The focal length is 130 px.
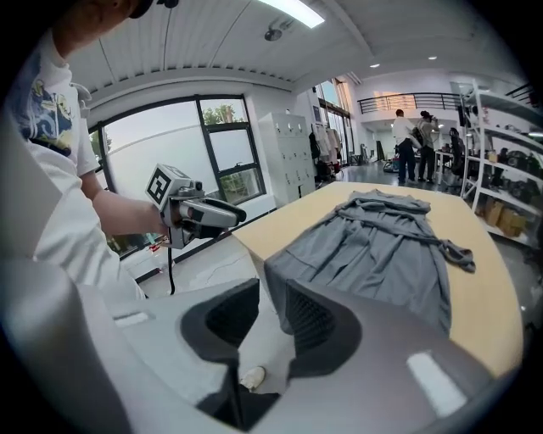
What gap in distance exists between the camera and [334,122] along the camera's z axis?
4.089m

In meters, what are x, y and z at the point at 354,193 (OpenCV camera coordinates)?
(0.473, -0.141, 0.668)

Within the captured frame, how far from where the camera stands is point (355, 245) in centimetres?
31.9

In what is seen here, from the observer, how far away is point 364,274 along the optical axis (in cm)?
23.9

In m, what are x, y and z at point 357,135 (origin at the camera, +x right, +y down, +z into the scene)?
(3.920, -3.846, 4.696)

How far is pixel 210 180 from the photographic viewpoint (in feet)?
6.919

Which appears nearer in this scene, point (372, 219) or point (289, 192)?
point (372, 219)

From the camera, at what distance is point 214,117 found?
1850 millimetres

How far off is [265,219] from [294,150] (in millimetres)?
2066

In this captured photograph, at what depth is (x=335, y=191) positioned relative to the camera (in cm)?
83.4

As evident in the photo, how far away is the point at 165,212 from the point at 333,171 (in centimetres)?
384.1

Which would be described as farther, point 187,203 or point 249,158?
point 249,158

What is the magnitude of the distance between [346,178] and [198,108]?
12.280ft

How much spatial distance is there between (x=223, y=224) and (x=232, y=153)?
247.6cm

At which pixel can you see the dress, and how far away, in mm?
[373,247], 295 mm

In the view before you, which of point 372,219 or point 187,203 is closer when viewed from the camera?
point 187,203

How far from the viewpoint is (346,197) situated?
67.5 cm

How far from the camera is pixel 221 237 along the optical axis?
7.087 feet
